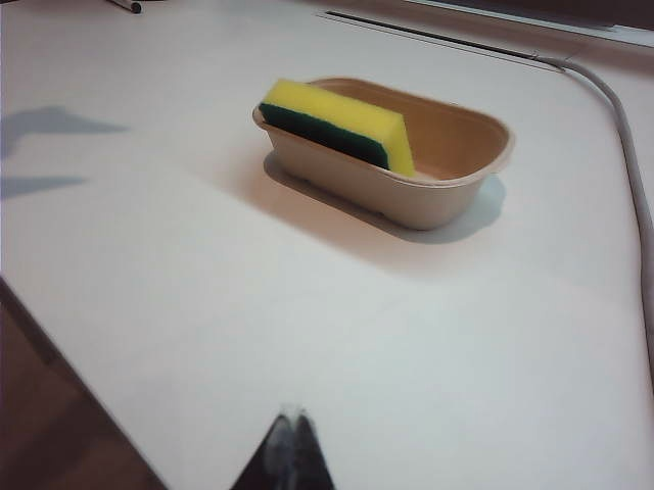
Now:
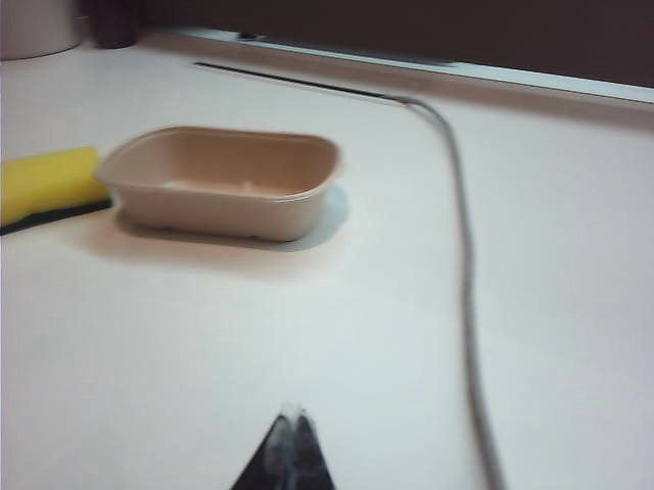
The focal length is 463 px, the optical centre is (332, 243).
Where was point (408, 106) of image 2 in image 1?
[562, 71]
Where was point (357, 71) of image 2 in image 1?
[501, 29]
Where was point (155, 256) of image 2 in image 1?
[300, 202]
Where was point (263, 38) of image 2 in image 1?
out of view
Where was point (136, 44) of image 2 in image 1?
out of view
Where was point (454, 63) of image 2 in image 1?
[612, 27]
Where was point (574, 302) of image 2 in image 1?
out of view
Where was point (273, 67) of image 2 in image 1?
[409, 20]
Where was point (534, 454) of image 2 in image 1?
out of view
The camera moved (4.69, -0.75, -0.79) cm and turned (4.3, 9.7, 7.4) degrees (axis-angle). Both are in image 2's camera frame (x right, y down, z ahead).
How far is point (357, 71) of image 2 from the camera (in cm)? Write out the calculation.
In image 1: (501, 29)
Lens distortion: small
With the camera's turn undone = (501, 29) rotated by (-4.3, -9.7, -7.4) degrees = (389, 64)
Disparity in x = 389 - 357 = 32 px
Pixels from centre = 389 - 332 = 57 px
Depth = (focal length * move right - pixels from centre * move ahead) / disparity = (463 * 4.69 - 57 * (-0.79)) / 32 = (2171.47 - (-45.03)) / 32 = 2216.5 / 32 = 69.3 cm
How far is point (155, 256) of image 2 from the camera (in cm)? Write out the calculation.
In image 1: (300, 202)
Lens distortion: small
With the camera's turn undone = (300, 202) rotated by (-4.3, -9.7, -7.4) degrees = (217, 246)
Disparity in x = 217 - 155 = 62 px
Pixels from centre = 217 - 332 = -115 px
Depth = (focal length * move right - pixels from centre * move ahead) / disparity = (463 * 4.69 - (-115) * (-0.79)) / 62 = (2171.47 - 90.85) / 62 = 2080.62 / 62 = 33.6 cm
